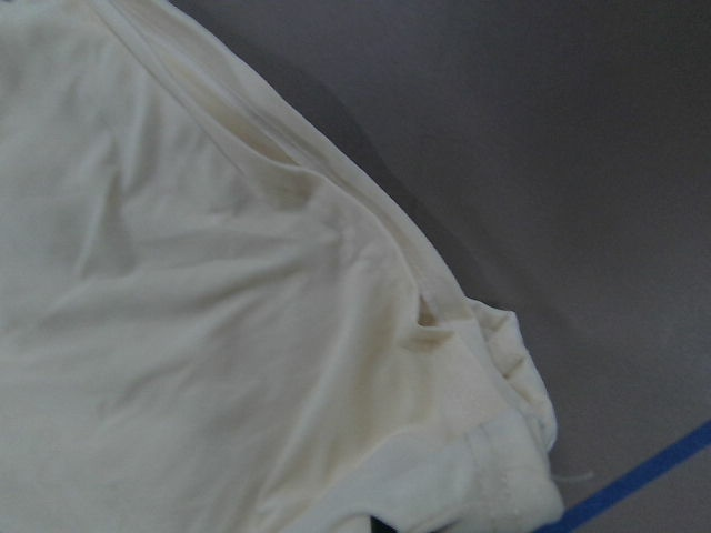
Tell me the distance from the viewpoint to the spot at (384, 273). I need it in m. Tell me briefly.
Around 0.257m.
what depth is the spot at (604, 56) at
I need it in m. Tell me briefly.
Approximately 0.233m.
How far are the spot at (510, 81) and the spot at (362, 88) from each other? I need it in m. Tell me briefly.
0.070m
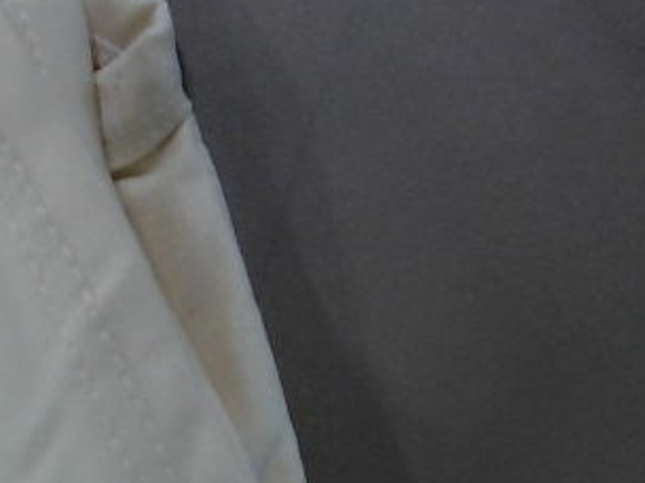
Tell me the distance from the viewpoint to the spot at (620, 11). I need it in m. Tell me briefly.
Around 0.179m.
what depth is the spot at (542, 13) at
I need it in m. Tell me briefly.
Approximately 0.179m.
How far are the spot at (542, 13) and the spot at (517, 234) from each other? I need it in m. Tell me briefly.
0.040m
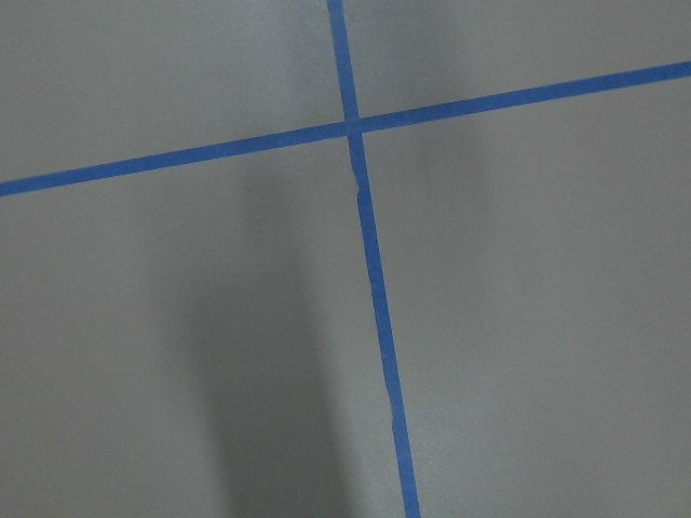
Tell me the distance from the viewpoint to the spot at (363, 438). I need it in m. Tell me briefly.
Around 0.348m.
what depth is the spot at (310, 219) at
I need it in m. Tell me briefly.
Approximately 0.347m.
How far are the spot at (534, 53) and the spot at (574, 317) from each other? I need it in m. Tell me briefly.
0.180m
